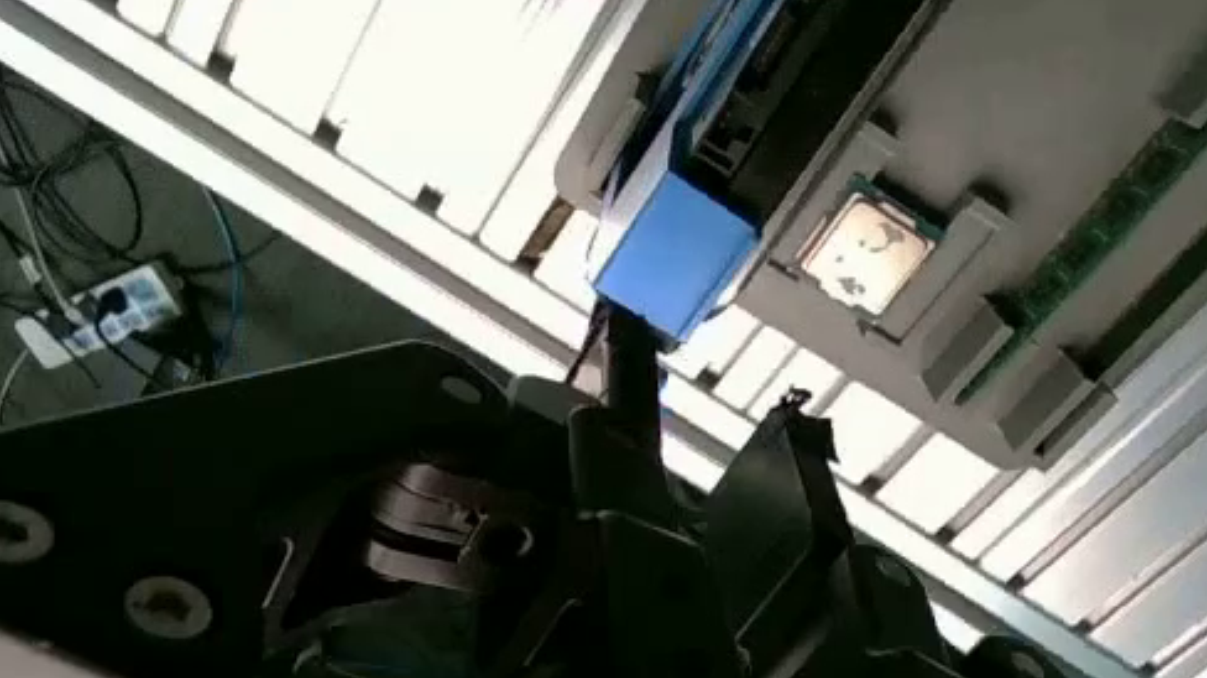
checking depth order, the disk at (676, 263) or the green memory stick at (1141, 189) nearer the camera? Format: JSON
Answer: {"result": "disk"}
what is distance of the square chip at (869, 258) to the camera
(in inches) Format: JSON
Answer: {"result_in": 12.5}
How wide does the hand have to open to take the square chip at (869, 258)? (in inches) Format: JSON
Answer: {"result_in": 1.3}
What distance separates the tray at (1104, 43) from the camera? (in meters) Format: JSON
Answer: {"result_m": 0.292}
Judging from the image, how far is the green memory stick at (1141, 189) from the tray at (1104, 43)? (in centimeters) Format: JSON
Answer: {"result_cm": 4.5}
